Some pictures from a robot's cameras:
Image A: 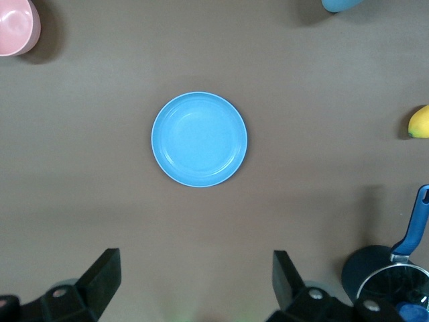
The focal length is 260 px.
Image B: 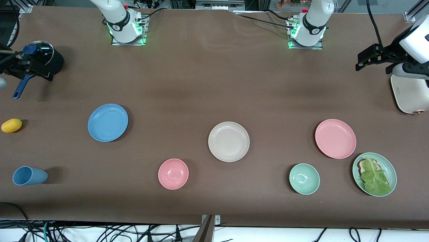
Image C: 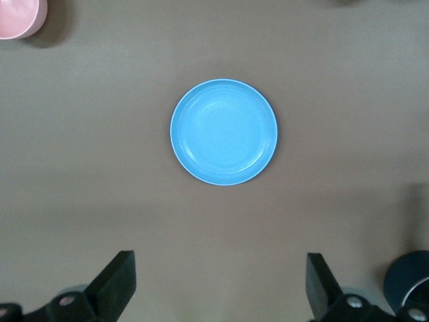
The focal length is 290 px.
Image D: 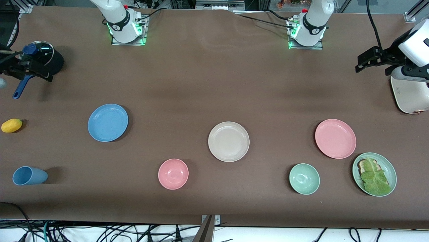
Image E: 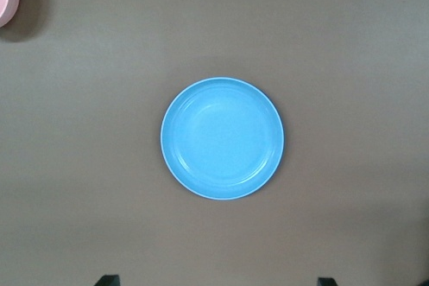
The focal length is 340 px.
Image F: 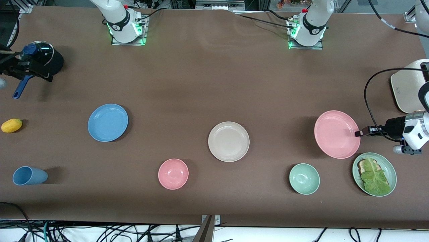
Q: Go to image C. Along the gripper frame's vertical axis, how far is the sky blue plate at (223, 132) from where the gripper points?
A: up by 5.4 cm
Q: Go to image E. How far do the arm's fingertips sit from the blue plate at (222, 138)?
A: 40.9 cm
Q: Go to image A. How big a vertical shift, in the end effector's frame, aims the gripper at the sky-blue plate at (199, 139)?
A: up by 6.1 cm
